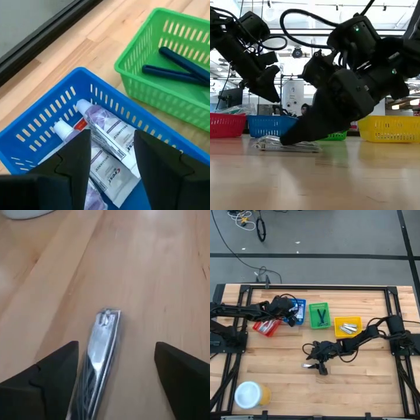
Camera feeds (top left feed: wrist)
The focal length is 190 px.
Is the point at (49,103) less than 12 inches from the camera?
A. No
B. Yes
-> B.
What's the camera's distance to the blue bin seen at (42,126)?
A. 7 inches
B. 1 inch
C. 4 inches
D. 2 inches
-> A.
Identify the one closer to the camera: the point at (3,20) or the point at (133,50).
A. the point at (3,20)
B. the point at (133,50)
-> B.
Depth check: which is nearer the camera, the point at (163,20) or the point at (41,118)?
A. the point at (163,20)
B. the point at (41,118)
-> B.
Find the distance between the point at (206,92) and the camera.
A. 9 inches
B. 4 inches
C. 14 inches
D. 6 inches
-> A.
